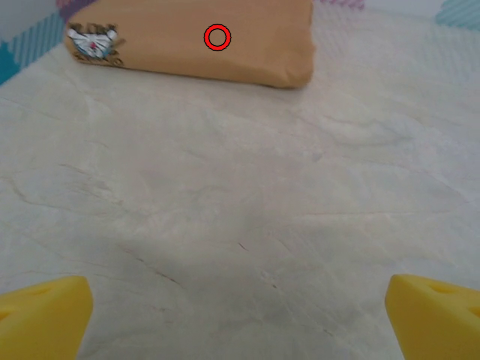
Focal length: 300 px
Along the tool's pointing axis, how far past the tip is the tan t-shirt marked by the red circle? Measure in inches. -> Around 8.1 inches.
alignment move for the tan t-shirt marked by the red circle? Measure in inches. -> 0.6 inches to the left; 2.9 inches up.
